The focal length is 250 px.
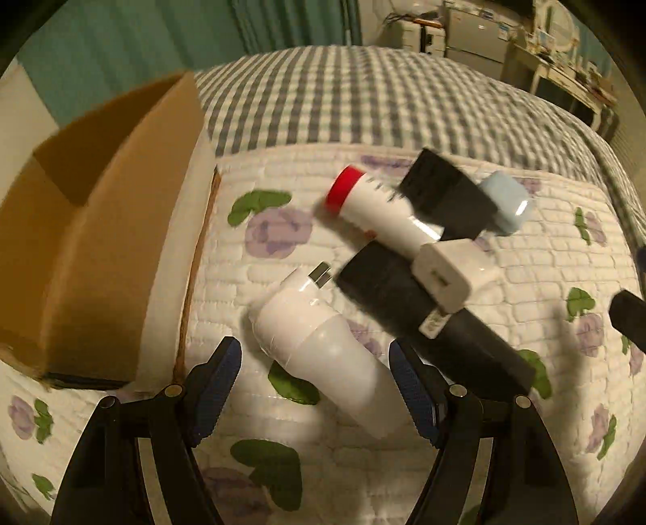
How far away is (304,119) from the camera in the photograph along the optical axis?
0.638 ft

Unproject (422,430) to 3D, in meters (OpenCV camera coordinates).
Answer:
(0.037, 0.053, 0.067)

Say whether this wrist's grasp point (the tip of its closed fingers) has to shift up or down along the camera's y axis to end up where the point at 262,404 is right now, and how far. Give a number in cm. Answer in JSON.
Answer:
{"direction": "down", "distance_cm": 4.1}

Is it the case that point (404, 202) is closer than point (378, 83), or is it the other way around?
point (404, 202)

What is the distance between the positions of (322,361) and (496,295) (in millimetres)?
128

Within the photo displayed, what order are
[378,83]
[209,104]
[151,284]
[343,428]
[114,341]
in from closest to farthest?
[114,341], [151,284], [343,428], [378,83], [209,104]

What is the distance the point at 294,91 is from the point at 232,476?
0.322 meters

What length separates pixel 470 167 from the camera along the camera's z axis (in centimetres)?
16.9

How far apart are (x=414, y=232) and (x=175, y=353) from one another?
16.2 cm

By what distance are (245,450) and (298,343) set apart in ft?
0.243

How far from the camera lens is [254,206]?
0.181 metres

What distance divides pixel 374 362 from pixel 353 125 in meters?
0.189

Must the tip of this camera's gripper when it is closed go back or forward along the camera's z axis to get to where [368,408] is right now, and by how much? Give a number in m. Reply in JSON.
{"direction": "back", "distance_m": 0.023}

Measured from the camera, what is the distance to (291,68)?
21.9 cm

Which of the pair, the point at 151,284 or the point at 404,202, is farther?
the point at 404,202

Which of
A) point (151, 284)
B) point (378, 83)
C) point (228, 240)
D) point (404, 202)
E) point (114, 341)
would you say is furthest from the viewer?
point (378, 83)

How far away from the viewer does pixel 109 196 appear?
2.68 inches

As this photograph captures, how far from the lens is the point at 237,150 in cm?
20.0

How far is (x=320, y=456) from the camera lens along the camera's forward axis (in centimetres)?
11.2

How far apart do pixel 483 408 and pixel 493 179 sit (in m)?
0.180

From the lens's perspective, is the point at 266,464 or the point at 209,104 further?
the point at 209,104

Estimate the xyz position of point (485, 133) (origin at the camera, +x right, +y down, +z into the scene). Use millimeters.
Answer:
(170, -142, 172)

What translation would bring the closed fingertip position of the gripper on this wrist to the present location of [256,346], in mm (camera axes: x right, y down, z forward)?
(-36, 9, 20)

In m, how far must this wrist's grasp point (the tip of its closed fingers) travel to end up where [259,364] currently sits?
0.042

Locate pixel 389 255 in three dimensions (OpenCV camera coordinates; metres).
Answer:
(0.048, -0.013, 0.151)

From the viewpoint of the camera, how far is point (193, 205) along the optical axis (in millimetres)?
142

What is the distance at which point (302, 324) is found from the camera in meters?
0.115
